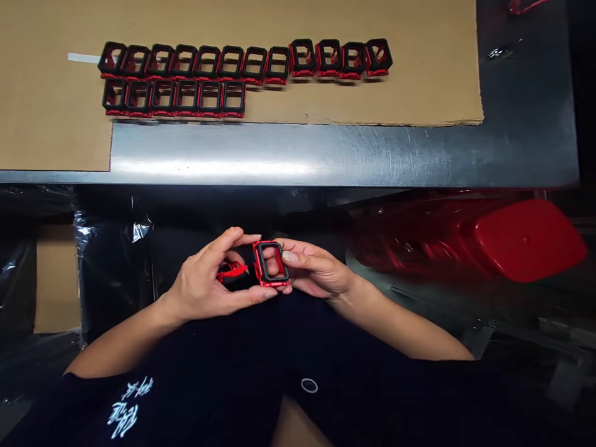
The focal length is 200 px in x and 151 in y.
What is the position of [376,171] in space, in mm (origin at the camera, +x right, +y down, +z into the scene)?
(108, -103, 333)

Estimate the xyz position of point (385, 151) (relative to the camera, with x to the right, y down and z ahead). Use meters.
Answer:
(0.122, -0.142, 0.337)

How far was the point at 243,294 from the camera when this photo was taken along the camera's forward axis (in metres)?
0.19

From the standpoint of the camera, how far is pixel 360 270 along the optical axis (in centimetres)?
128.8

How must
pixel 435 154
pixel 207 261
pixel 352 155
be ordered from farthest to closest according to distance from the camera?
1. pixel 435 154
2. pixel 352 155
3. pixel 207 261

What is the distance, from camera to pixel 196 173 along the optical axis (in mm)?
246

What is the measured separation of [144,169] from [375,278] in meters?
1.38

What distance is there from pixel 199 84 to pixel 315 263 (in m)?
0.33

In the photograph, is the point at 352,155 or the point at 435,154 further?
the point at 435,154

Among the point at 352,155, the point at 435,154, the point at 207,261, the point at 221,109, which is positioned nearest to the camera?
the point at 207,261

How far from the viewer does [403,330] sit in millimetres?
283

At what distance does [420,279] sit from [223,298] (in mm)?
1442

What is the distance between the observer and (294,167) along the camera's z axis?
11.53 inches

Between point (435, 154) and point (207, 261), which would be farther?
point (435, 154)

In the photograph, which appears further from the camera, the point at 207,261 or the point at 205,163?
the point at 205,163

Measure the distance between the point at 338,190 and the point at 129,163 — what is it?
0.96 m

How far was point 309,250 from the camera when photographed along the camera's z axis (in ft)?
0.86

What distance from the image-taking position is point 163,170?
0.23 metres

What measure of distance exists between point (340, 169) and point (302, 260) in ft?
0.63

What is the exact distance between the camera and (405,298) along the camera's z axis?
1420mm

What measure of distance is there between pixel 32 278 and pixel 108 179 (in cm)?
68.8

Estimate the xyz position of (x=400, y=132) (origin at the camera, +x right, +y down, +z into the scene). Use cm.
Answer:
(14.4, -18.0, 34.7)

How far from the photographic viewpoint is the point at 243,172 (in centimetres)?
26.7
